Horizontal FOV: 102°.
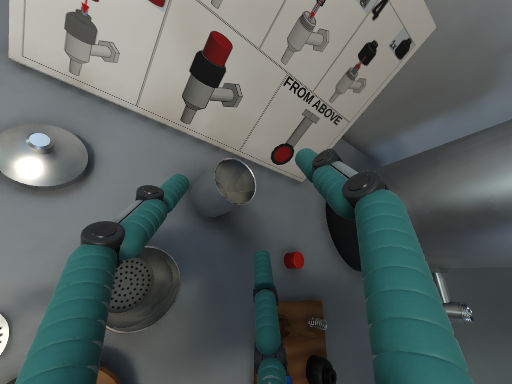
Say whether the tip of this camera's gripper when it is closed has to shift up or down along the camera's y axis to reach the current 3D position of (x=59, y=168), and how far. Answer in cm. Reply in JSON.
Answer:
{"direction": "up", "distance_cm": 3.3}

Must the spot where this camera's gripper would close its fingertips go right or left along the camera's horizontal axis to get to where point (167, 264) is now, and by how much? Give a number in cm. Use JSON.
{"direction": "left", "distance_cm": 7.3}

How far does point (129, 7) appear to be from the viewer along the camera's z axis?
0.202 m

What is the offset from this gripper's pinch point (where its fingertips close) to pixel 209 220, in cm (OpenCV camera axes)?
(-5.8, 2.7, 11.8)

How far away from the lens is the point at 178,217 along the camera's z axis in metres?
0.260

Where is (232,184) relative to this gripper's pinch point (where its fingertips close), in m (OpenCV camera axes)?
(-0.028, -0.023, 0.130)

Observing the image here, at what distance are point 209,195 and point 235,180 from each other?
0.191 ft

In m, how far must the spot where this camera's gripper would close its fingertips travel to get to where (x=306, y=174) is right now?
0.058

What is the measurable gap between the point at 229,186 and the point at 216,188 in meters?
0.077

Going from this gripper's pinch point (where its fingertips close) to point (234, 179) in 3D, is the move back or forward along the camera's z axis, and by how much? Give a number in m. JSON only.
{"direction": "forward", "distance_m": 0.122}

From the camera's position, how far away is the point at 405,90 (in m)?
0.487

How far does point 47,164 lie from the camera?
0.601 feet

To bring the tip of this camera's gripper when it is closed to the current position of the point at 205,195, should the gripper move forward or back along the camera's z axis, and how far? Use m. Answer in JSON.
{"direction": "forward", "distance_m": 0.080}

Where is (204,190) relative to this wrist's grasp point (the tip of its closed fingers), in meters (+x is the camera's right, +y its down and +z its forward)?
(-0.055, -0.014, 0.079)

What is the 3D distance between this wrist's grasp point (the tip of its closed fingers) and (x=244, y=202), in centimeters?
8.9

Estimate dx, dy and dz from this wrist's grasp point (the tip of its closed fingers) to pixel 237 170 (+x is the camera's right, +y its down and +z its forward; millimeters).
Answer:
(-19, -40, 107)

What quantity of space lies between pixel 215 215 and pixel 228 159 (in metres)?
0.079

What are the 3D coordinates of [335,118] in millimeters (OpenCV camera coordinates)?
(134, -124, 352)

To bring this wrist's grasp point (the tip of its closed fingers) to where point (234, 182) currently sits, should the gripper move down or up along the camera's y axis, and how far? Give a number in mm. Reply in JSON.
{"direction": "up", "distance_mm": 25}

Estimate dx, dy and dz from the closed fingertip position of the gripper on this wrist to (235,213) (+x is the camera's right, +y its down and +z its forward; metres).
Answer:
(-0.025, 0.020, 0.147)
